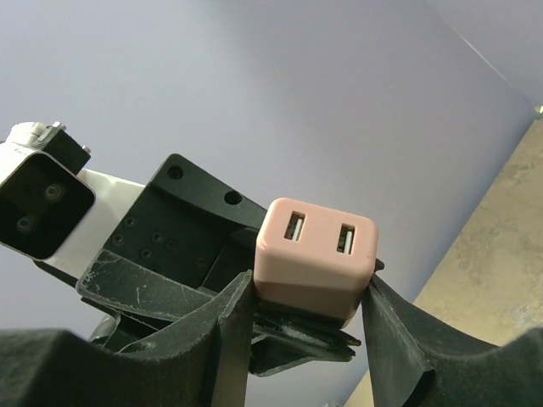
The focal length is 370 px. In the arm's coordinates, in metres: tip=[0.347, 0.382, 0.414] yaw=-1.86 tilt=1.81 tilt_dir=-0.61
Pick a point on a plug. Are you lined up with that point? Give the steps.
Plug: pixel (316, 245)
Spot straight below the gripper: below the image
Offset right in the image ≈ 0.021 m
Offset up in the image ≈ -0.020 m, ignoring height (the point only appears above the landing spot because of the viewpoint)
Image right, in the arm's axes = (cos(yaw), sin(yaw)) = (cos(-1.86), sin(-1.86)) = (-0.285, -0.958)
Image up, in the arm's axes = (-sin(yaw), cos(yaw)) = (0.958, -0.285)
Move = offset right × image right + offset up × image up = 0.021 × (-0.285, -0.958) + (-0.020) × (0.958, -0.285) = (-0.025, -0.014) m
Goal = tip + move = (0.347, 0.382) + (-0.025, -0.014) = (0.322, 0.368) m
Length of the move = √((-0.025)² + (-0.014)²) = 0.029 m
Lined up (within 0.02 m)? 0.029 ≥ 0.02, so no
